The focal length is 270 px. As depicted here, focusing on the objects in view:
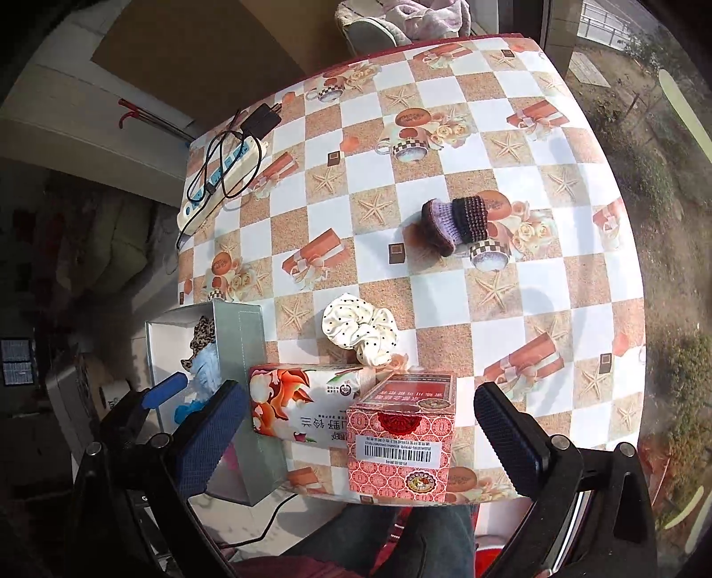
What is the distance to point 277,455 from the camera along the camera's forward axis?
0.357m

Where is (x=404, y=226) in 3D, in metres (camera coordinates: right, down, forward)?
(0.057, -0.097, 0.331)

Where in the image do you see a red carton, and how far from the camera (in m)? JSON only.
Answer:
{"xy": [400, 439], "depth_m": 0.173}

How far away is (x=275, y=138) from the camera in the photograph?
412mm

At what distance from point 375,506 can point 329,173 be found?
63.9 cm

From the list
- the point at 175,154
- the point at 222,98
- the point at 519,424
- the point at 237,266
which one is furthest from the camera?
the point at 175,154

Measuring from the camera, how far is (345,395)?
28.0 cm

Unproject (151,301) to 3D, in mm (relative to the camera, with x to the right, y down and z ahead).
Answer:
(-1335, -14, 1400)

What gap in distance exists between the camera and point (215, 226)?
0.444m

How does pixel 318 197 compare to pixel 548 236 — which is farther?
pixel 318 197

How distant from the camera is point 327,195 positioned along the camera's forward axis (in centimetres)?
36.9

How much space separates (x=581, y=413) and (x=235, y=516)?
5.841 feet

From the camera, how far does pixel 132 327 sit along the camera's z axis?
1.509 metres

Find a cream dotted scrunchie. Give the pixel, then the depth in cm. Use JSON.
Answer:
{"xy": [360, 331], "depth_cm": 28.6}

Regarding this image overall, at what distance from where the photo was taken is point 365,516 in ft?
1.428

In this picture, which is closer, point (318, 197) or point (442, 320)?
point (442, 320)

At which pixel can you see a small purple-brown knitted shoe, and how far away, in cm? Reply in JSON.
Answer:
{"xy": [453, 219], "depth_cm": 26.8}

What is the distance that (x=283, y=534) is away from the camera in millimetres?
1037

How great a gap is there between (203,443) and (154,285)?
1.826 m

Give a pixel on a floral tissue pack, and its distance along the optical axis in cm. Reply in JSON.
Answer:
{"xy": [307, 405], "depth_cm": 29.2}

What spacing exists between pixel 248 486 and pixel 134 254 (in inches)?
58.97
